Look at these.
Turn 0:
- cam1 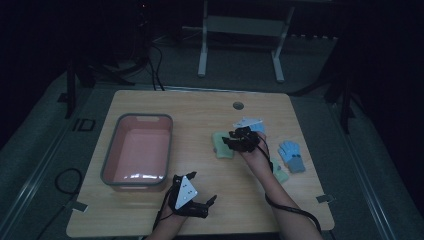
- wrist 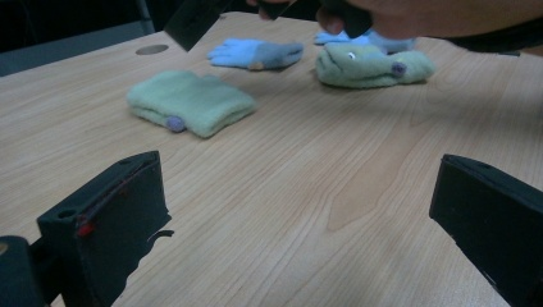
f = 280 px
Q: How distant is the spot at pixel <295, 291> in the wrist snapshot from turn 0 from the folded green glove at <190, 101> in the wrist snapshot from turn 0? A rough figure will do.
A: 0.18 m
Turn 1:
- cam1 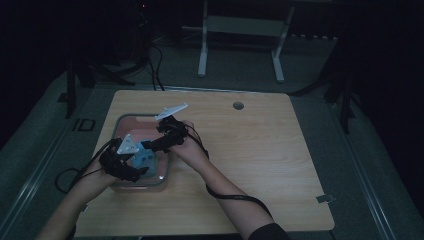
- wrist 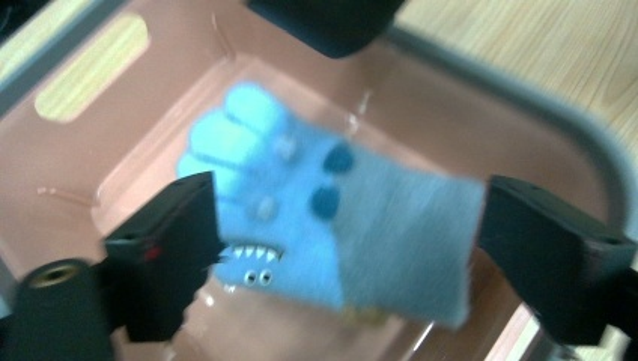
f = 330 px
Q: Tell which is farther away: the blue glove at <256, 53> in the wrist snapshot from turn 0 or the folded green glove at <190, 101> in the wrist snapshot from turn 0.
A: The blue glove
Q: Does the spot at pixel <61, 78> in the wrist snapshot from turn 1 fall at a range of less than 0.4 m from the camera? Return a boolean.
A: True
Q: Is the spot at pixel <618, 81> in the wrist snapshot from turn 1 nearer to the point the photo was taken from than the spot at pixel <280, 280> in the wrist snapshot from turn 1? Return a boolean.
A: False
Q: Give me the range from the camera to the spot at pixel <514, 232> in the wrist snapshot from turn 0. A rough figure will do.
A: 0.06 m
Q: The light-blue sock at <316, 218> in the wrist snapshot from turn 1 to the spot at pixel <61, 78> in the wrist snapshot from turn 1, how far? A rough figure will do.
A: 0.17 m
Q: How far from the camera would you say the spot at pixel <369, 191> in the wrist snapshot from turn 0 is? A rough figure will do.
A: 0.17 m
